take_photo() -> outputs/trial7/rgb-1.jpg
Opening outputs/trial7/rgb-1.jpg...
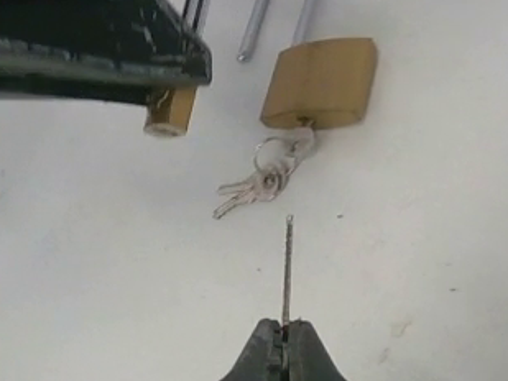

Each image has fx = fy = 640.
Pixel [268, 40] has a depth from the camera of 15.4in.
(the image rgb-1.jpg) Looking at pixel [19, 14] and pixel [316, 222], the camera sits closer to pixel [19, 14].
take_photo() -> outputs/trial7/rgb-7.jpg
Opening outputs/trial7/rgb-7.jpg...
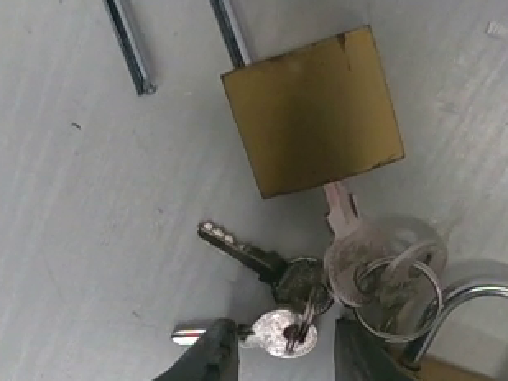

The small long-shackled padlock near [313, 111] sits 4.8in from the camera.
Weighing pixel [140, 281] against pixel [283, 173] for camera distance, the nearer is pixel [283, 173].
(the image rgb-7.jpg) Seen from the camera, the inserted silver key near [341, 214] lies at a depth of 5.4in.
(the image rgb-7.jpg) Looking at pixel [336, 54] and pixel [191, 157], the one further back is pixel [191, 157].
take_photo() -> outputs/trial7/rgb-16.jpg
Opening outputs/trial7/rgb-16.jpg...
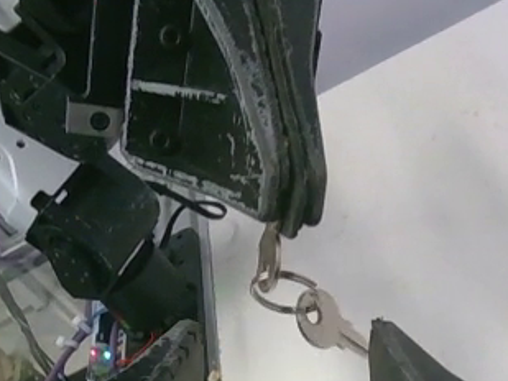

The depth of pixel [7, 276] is 32.2in.
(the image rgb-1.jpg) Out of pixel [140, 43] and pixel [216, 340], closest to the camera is pixel [140, 43].
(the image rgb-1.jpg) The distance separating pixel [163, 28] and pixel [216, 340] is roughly 6.4in.
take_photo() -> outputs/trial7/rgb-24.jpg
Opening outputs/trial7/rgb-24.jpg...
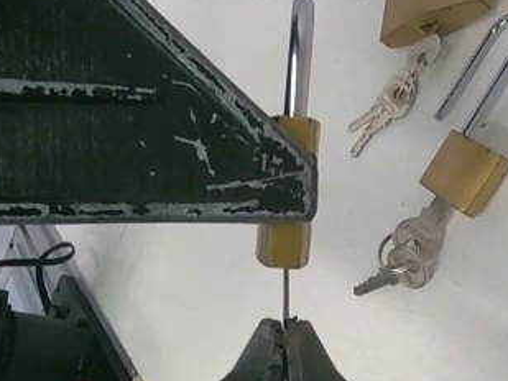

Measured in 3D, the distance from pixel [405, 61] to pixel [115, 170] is 8.7in.
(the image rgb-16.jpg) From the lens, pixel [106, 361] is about 20.9in away.
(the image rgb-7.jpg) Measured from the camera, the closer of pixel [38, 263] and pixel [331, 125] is pixel [331, 125].
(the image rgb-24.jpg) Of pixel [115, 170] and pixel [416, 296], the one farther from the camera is pixel [416, 296].
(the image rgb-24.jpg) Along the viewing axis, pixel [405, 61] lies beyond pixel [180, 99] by 7.4in.
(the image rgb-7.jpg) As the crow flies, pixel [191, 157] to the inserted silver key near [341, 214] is 1.4in.
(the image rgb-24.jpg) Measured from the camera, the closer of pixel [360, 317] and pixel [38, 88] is pixel [38, 88].
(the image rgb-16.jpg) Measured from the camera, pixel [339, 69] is 30.3in away.
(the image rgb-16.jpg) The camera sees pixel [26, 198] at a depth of 17.0in.
